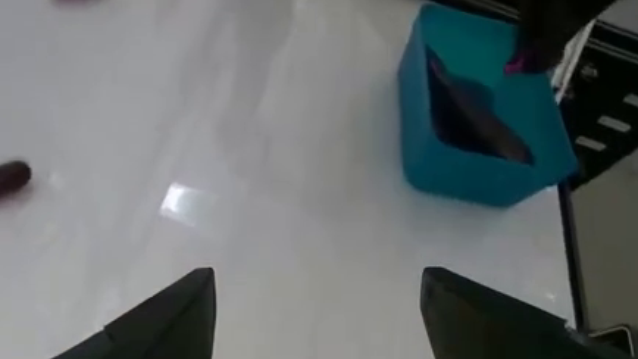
Operator: Please determine how far apart the surface at column 119, row 86 and the surface at column 331, row 124 are.
Robot: 0.191 meters
Operator: Please determine how far apart the surface at column 241, row 233 and the surface at column 447, row 246 are.
Robot: 0.174 meters
Operator: Please determine how far apart the surface at column 335, row 24 and the surface at column 531, row 317 are.
Robot: 0.498 meters
Operator: Measured from the camera, is the surface at column 241, row 233 farther than the surface at column 531, row 317? (Y/N)
Robot: Y
